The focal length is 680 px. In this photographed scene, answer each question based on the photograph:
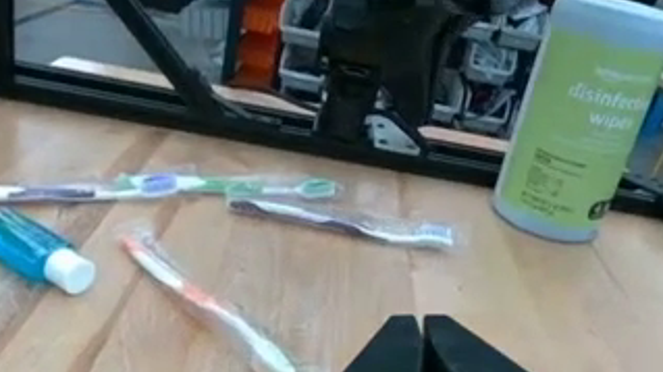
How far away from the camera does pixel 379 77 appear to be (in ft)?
2.283

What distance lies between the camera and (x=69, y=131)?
641mm

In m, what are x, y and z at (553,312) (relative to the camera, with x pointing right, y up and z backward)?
(0.167, -0.095, -0.495)

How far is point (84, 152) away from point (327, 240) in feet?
0.771

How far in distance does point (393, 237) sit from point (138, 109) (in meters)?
0.303

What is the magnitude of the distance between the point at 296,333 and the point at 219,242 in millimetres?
118

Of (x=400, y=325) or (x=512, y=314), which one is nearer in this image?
(x=400, y=325)

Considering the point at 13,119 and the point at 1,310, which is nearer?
the point at 1,310

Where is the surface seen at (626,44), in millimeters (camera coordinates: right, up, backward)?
(241, 115, -548)

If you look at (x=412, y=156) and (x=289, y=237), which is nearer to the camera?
(x=289, y=237)

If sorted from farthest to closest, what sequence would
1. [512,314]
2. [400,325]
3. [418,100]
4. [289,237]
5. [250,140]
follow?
[250,140]
[289,237]
[512,314]
[418,100]
[400,325]

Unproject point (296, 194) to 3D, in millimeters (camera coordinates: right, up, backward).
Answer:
(-31, -8, -606)

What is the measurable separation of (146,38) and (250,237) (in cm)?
26.6

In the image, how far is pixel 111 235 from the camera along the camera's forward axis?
1.585 feet

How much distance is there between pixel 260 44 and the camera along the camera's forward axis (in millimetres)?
2523

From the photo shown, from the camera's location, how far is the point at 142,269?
45.1 cm

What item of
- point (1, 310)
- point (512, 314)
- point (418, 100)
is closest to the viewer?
point (1, 310)

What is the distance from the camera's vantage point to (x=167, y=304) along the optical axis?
419 millimetres

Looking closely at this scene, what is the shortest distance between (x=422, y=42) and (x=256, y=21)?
2.158m

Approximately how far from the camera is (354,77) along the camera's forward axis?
0.685 m

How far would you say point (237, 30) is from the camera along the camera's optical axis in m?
2.493

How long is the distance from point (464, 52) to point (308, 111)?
61.23 inches

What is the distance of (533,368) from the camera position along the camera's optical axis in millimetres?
425
